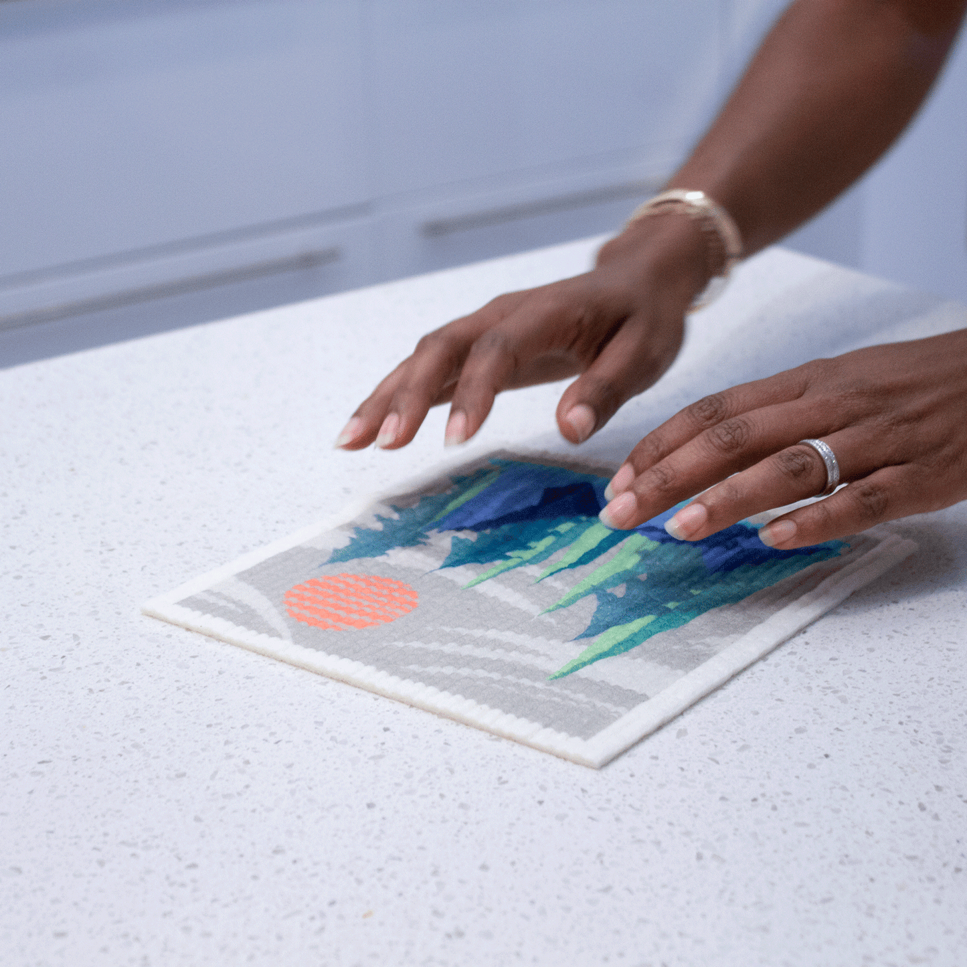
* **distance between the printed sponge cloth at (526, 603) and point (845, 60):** 15 inches.
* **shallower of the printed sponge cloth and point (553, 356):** The printed sponge cloth.
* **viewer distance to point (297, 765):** 20 inches.
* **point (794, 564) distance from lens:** 23 inches.
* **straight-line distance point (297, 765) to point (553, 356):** 10 inches.
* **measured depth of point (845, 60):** 32 inches.
